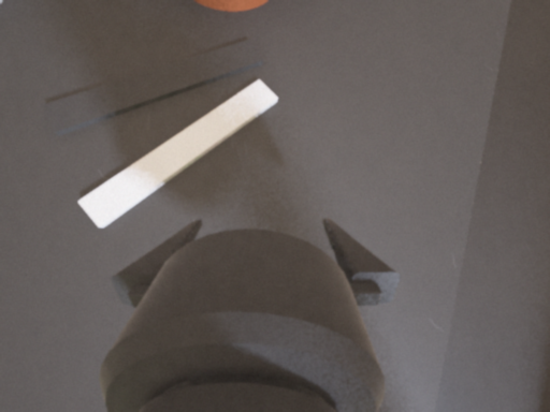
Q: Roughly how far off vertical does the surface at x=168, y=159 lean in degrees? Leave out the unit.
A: 90
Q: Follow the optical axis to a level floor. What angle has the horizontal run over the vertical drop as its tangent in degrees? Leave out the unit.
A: 15
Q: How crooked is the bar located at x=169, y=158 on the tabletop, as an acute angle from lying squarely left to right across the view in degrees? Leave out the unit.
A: 43
